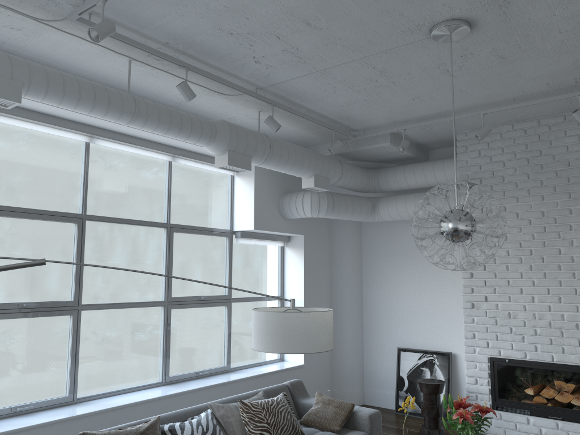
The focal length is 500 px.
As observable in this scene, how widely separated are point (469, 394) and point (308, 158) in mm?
2932

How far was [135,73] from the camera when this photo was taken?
3.95m

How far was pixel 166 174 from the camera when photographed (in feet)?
61.3

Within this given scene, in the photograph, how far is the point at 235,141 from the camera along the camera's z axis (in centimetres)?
434

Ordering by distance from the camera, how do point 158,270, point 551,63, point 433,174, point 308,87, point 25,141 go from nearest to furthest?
point 551,63
point 308,87
point 433,174
point 25,141
point 158,270

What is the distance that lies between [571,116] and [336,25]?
2922mm

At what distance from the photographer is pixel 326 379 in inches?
254

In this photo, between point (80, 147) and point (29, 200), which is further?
point (80, 147)

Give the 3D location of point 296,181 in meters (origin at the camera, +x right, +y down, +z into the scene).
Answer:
(0.08, -0.45, 6.24)

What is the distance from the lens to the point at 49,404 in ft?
13.1

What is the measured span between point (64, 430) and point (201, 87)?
2880 mm

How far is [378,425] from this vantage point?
4.13 meters

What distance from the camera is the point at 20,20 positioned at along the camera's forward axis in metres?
3.14

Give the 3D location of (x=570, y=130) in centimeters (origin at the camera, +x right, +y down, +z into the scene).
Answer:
(268, -83, 481)

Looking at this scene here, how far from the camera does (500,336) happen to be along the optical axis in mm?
5023

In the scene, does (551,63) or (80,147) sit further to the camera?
(80,147)

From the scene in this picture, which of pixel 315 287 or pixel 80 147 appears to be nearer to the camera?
pixel 315 287

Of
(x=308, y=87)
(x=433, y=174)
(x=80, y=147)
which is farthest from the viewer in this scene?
(x=80, y=147)

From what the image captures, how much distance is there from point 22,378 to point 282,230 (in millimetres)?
15840

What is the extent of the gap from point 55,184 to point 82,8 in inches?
765

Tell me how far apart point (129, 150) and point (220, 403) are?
7.96 ft

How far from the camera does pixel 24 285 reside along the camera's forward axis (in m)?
18.3

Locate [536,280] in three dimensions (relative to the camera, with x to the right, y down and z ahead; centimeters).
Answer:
(239, 61, 487)
